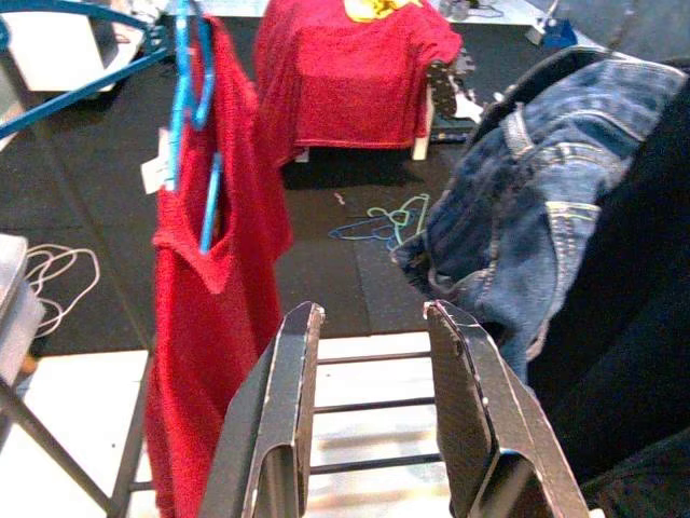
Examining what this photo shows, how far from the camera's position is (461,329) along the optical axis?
90mm

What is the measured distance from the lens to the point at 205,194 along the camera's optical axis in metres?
0.27

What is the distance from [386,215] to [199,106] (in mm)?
1234

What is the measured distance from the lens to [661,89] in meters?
0.27

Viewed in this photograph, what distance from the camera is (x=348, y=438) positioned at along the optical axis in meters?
0.92

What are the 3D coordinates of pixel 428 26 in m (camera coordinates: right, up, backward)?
(0.239, 0.714, -1.349)

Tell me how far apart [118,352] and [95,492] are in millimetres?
462

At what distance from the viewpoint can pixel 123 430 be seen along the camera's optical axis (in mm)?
913

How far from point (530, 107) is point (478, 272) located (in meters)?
0.12

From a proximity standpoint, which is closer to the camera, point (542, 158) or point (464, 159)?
point (542, 158)

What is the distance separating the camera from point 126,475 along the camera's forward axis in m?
0.79

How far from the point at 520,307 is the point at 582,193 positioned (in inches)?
2.86

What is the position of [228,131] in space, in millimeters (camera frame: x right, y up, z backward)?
(-76, 80, -273)

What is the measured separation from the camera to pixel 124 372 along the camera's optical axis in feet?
3.31

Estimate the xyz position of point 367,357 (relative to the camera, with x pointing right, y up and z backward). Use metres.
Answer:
(0.041, -0.235, -1.066)

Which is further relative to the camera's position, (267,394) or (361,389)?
(361,389)

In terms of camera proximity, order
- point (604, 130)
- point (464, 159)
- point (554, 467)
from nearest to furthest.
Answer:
point (554, 467) → point (604, 130) → point (464, 159)

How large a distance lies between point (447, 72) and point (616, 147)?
1.07 meters

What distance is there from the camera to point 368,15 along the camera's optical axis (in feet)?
4.52

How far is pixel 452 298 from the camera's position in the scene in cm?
34.5

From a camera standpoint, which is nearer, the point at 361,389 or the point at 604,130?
the point at 604,130

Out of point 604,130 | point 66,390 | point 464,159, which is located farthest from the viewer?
point 66,390

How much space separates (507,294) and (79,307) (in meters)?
1.17
